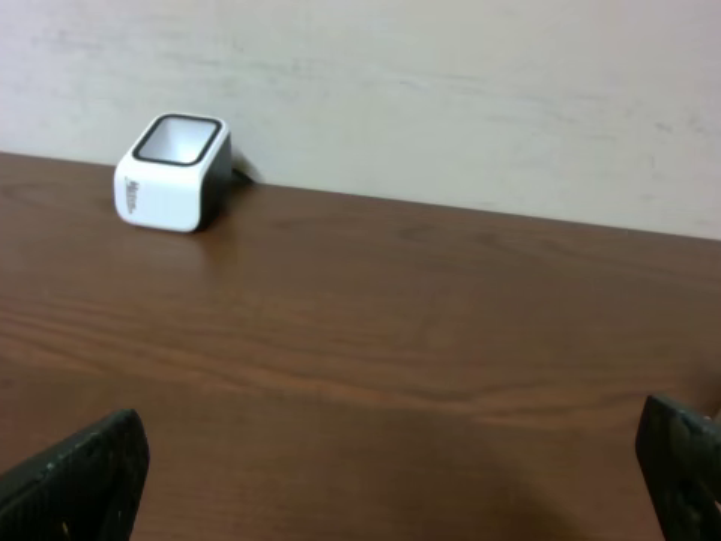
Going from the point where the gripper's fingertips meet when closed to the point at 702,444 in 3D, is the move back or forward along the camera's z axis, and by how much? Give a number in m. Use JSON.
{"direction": "back", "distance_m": 0.021}

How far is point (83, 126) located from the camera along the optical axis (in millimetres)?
606

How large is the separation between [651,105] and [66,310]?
0.609 m

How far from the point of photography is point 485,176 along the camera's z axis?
0.587 m

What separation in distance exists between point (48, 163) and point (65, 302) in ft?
1.063

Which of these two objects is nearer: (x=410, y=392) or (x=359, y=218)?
(x=410, y=392)

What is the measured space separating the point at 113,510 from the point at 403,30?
1.746 feet

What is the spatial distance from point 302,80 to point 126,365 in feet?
1.192

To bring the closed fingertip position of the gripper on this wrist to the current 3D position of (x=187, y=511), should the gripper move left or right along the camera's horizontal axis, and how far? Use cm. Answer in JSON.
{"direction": "left", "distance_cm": 9.3}

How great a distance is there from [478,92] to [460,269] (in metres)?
0.210

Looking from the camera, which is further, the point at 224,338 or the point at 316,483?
the point at 224,338

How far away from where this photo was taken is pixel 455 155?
1.897 ft

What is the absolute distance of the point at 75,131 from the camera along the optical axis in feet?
2.000

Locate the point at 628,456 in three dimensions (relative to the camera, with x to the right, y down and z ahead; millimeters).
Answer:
(171, 118, 301)

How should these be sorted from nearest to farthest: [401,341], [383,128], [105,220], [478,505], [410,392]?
[478,505] < [410,392] < [401,341] < [105,220] < [383,128]

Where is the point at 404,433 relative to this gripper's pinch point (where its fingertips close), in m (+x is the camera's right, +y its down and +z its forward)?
(0.024, 0.068, 0.211)

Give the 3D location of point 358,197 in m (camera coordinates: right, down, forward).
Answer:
(-0.002, -0.091, 0.609)

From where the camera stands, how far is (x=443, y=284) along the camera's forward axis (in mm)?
455

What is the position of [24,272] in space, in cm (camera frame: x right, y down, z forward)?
(-28.1, 0.2, 41.9)

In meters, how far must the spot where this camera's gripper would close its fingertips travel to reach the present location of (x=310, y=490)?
0.196

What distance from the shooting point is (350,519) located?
256 millimetres

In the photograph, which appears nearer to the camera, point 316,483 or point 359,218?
point 316,483

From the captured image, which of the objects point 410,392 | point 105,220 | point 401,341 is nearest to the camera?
point 410,392

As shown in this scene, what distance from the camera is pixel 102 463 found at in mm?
82

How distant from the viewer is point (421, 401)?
32.9cm

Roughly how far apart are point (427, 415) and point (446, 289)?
15.7cm

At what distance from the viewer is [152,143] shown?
49.5 cm
